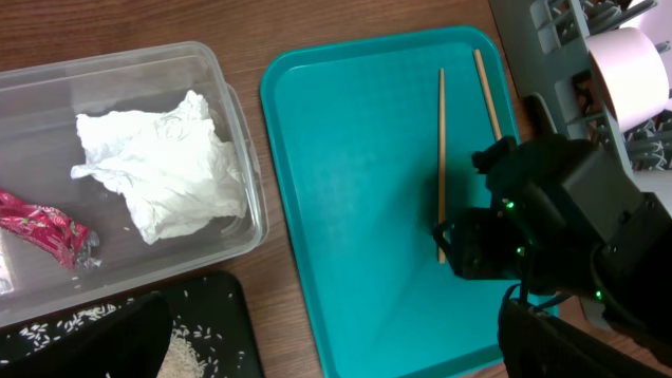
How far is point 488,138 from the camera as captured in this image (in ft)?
1.443

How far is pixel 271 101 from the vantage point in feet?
1.290

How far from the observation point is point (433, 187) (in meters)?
0.424

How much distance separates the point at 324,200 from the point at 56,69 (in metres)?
0.269

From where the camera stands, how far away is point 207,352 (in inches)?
14.44

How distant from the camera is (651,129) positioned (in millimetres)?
404

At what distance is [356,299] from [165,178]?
0.245 meters

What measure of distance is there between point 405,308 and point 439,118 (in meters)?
0.237

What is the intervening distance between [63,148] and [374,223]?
0.345m

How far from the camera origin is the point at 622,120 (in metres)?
0.355

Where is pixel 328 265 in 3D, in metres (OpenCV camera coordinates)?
(-0.009, 0.088, 0.396)

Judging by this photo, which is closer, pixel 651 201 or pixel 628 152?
pixel 651 201

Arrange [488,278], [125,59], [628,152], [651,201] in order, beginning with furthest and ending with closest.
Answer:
[628,152]
[488,278]
[125,59]
[651,201]

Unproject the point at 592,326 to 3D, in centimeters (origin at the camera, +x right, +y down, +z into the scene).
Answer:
(34.2, 18.4, 45.1)

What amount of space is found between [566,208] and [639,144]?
29.0cm

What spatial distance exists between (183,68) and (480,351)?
1.496ft

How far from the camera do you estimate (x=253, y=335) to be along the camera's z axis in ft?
1.240

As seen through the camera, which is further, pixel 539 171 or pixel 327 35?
pixel 327 35

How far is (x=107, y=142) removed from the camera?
0.349 meters

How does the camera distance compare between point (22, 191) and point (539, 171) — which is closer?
point (539, 171)

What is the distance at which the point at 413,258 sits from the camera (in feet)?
1.357

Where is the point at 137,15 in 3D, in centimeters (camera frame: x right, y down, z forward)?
(-22.1, -19.5, 38.1)

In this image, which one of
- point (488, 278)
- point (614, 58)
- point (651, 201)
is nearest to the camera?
point (651, 201)
